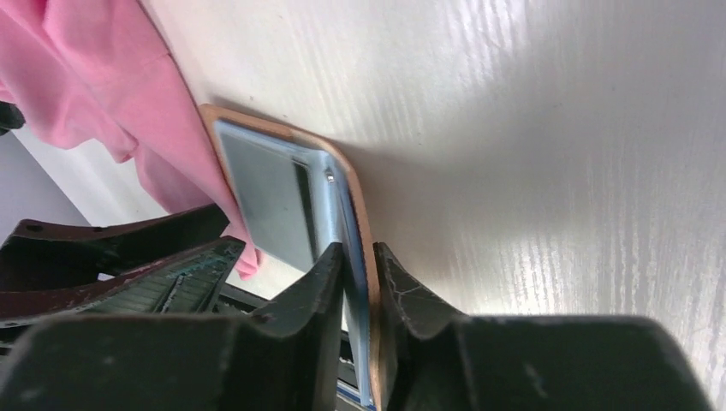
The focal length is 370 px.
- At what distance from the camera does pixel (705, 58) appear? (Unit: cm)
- 7.5cm
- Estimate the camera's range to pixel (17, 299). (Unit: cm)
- 17.3cm
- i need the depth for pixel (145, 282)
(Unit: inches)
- 7.6in
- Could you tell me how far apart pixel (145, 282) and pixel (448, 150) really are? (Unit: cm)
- 16.8cm
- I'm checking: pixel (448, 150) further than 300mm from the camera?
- no
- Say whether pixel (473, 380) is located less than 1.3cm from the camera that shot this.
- no
